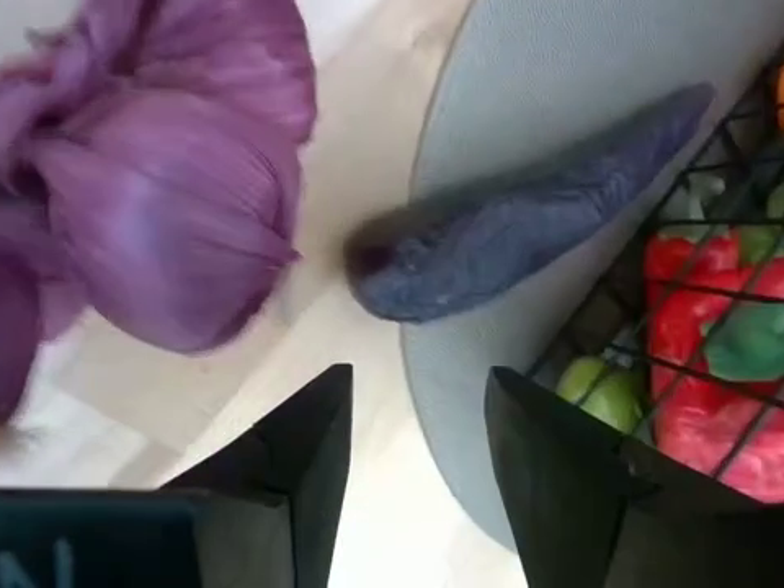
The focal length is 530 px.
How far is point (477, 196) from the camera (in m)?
0.19
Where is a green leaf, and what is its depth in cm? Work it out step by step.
Location: (755, 343)
Edges: (754, 302), (754, 381)
Size in the image = 381 − 302 = 79 px
Real size ≈ 2.6 cm
Depth = focal length × real size / size in the image = 530 × 2.6 / 79 = 17.4 cm
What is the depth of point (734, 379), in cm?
17.4
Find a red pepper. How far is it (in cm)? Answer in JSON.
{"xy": [668, 250], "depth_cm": 20.9}
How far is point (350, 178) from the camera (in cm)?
16.9
